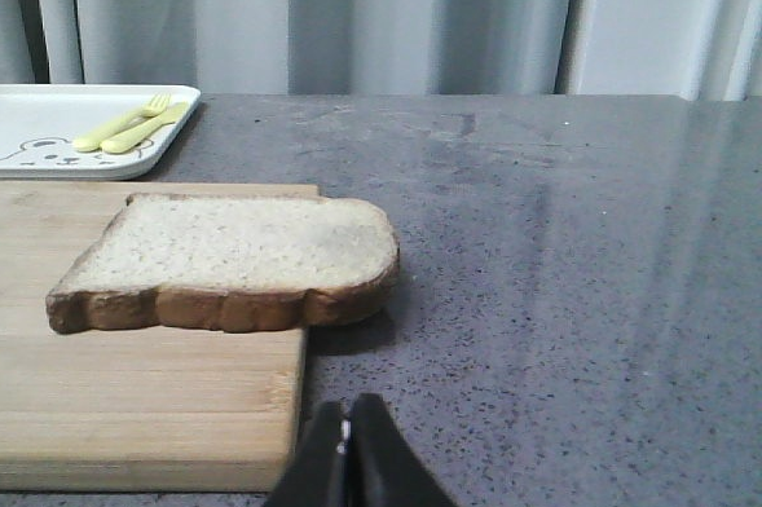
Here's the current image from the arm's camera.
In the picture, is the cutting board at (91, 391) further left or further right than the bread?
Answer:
left
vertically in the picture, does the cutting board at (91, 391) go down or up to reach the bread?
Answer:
up
